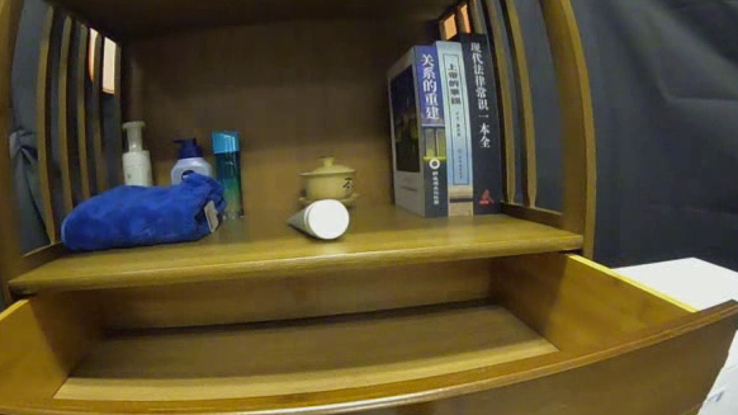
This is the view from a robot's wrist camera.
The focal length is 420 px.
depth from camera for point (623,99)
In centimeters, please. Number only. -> 116.0
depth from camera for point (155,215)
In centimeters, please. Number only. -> 39.0
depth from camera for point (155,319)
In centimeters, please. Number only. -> 41.5
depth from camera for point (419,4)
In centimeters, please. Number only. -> 61.3
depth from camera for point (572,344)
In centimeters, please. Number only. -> 32.9
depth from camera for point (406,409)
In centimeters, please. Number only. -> 12.3
